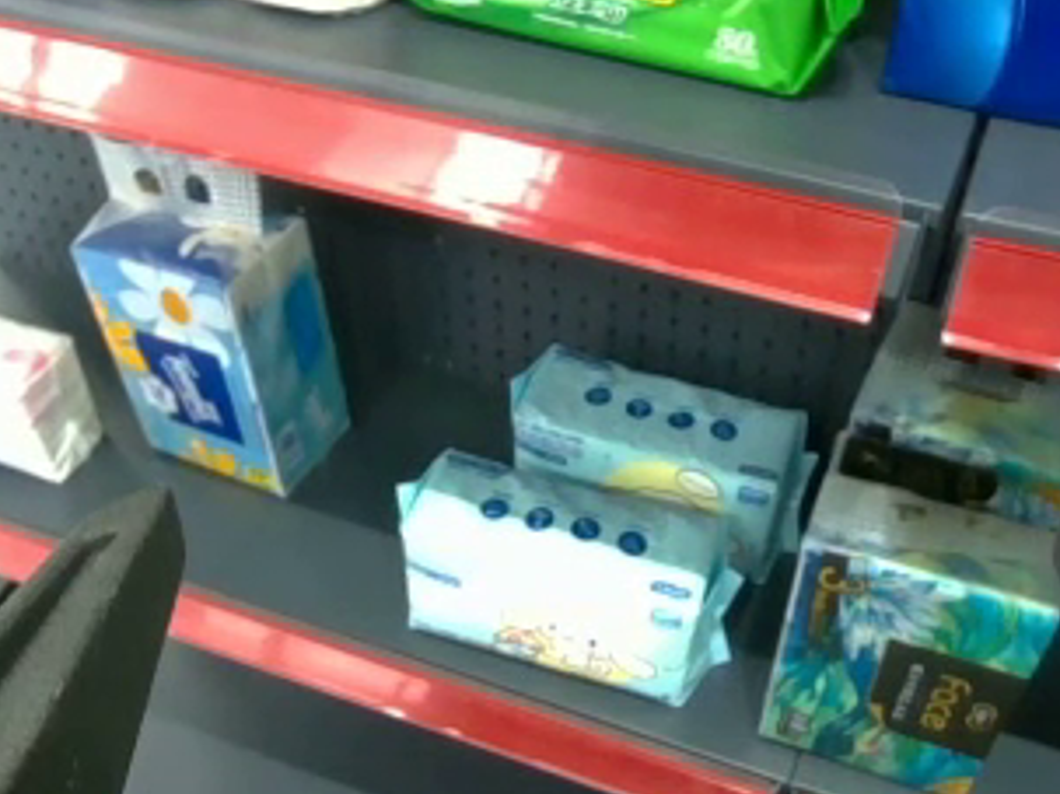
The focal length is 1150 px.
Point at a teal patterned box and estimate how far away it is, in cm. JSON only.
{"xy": [928, 592], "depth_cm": 57.6}
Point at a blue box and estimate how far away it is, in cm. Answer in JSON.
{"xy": [204, 292], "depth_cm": 72.9}
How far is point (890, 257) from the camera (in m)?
0.41
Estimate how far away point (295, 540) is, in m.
0.82
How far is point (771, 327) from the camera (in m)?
0.79
